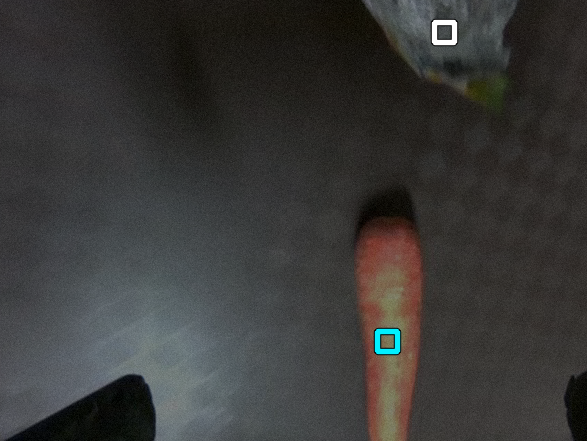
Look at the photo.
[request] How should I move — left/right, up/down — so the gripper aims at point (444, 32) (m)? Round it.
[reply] 0.03 m right, 0.07 m up
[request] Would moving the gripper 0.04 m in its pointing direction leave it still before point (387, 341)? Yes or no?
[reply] yes
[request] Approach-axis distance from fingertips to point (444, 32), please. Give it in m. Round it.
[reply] 0.08 m
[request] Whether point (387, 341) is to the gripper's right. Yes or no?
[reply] yes
